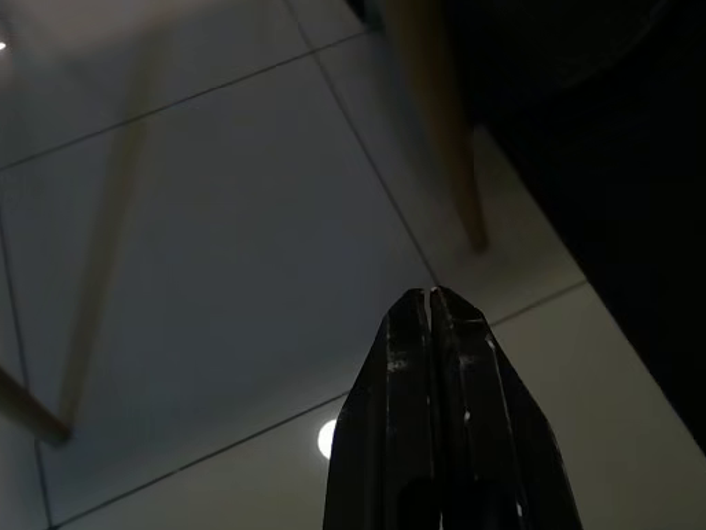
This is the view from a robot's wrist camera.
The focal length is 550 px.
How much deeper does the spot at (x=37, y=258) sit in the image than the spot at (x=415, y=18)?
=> Around 0.40 m.
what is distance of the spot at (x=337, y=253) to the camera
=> Around 0.81 m.
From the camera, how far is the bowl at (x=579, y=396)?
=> I don't see any bowl in this image.
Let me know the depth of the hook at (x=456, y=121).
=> There isn't a hook in this view.
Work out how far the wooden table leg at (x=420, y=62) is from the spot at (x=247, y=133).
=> Around 0.46 m.
